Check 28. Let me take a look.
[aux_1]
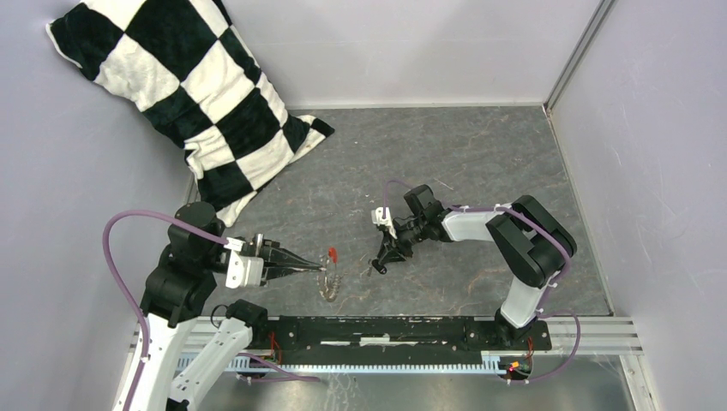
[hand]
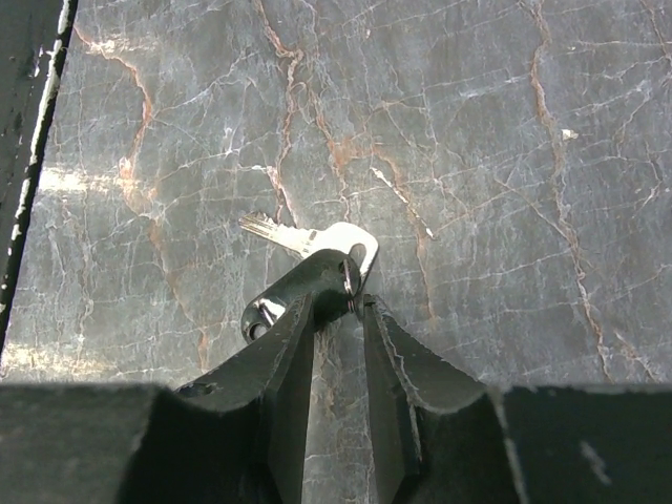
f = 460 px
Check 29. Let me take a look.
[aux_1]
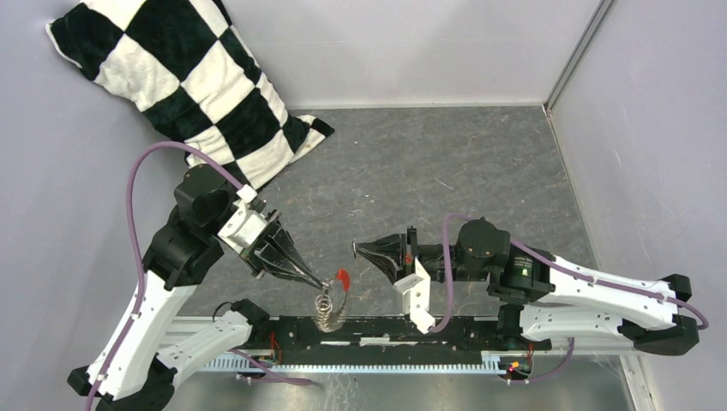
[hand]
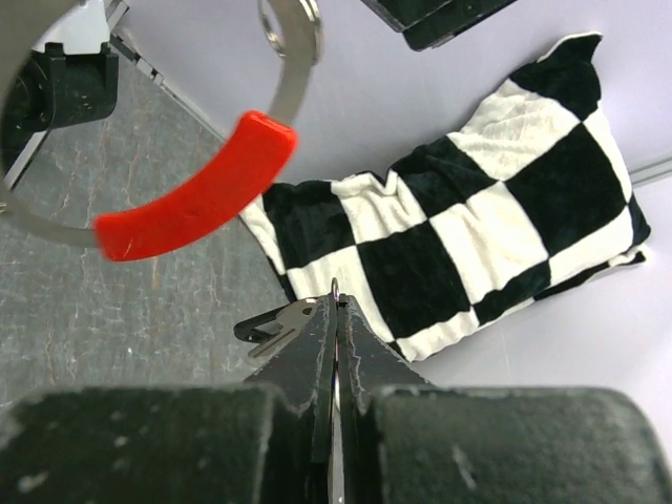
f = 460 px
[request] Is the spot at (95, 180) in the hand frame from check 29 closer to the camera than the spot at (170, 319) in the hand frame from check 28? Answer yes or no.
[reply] No
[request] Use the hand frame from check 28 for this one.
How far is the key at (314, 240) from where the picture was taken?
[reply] 16.4 cm
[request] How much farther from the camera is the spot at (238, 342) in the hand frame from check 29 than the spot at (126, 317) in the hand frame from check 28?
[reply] 42.8 cm
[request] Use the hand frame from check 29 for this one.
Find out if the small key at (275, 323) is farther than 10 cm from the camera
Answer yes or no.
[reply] Yes
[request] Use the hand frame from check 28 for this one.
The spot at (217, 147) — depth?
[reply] 18.0 cm
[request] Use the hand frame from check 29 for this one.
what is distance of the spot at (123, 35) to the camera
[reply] 63.6 cm
